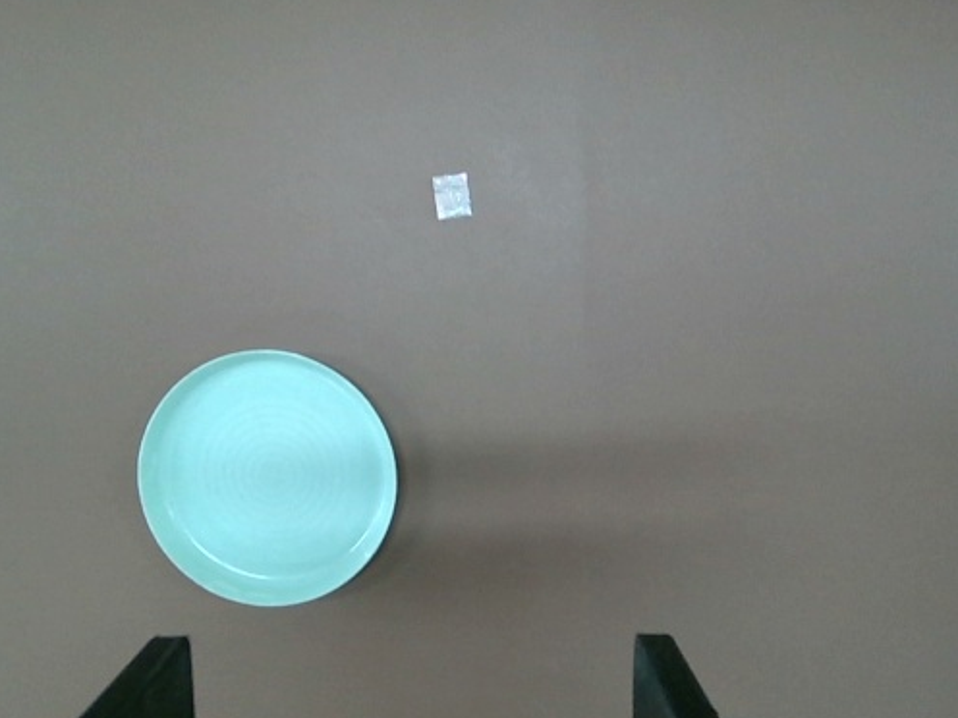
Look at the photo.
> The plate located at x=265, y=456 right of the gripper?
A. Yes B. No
B
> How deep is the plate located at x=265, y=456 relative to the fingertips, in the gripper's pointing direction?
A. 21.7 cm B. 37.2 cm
B
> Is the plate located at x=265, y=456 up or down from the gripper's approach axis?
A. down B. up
A
